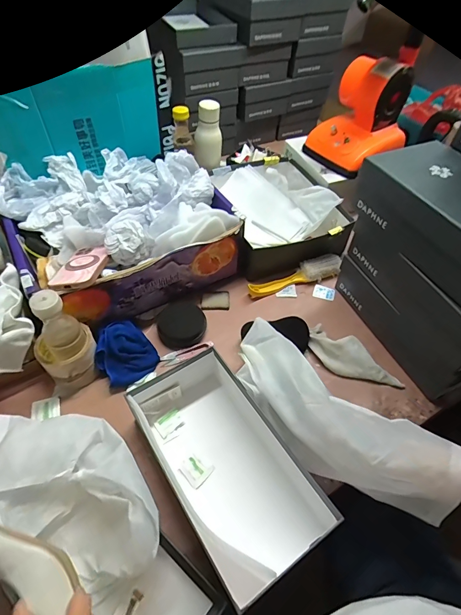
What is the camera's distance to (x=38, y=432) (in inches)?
18.72

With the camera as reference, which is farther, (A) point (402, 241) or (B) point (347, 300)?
(B) point (347, 300)

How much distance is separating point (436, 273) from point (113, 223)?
1.765ft

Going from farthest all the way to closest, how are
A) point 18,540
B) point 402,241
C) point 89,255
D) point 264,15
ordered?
point 264,15
point 89,255
point 402,241
point 18,540

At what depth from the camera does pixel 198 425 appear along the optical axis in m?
0.58

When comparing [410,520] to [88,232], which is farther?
[88,232]

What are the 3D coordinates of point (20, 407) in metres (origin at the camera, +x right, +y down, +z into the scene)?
(-0.357, 0.171, 0.601)

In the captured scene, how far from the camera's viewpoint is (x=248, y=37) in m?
0.86

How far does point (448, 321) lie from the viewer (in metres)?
0.51

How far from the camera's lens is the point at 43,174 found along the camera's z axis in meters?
0.69

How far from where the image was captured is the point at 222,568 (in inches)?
17.11

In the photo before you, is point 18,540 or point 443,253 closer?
point 18,540

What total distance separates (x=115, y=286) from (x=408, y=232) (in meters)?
0.48

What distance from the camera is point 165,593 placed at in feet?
1.44

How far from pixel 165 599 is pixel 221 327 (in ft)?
1.36

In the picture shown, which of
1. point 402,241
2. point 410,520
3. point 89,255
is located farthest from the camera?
point 89,255

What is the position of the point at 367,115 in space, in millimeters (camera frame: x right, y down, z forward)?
(304, -425, 784)

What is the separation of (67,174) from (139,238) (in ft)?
0.71

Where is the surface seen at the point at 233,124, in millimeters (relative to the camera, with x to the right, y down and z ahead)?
(10, -534, 1034)

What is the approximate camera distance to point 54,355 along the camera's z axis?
570 millimetres

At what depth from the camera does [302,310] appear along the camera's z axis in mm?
728

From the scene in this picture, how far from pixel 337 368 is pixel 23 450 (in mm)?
506

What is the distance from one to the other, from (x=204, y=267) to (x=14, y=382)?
38.7 centimetres
